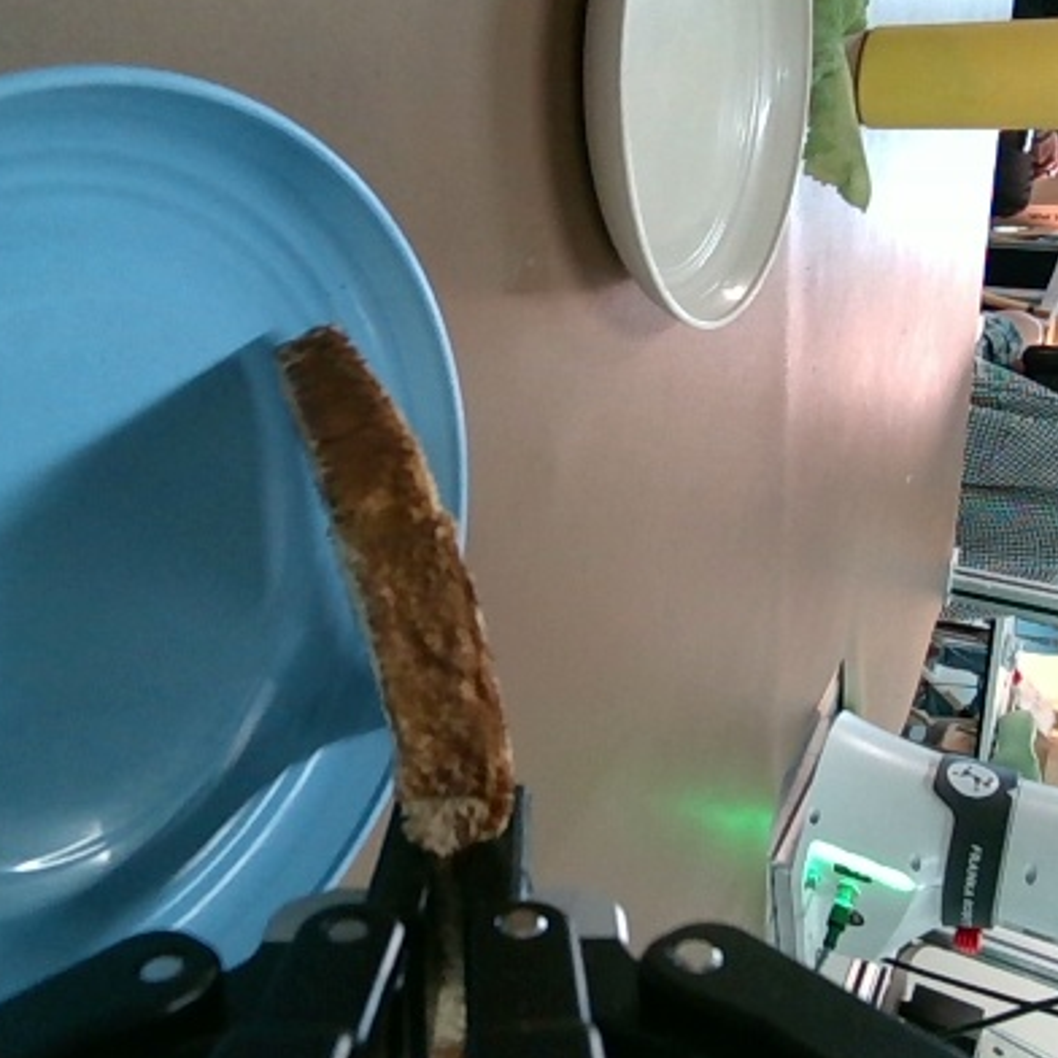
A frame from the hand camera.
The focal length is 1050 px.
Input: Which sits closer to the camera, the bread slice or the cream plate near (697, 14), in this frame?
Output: The bread slice
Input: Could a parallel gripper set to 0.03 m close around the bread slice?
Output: Yes
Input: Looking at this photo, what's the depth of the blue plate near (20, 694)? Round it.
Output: ~0.20 m
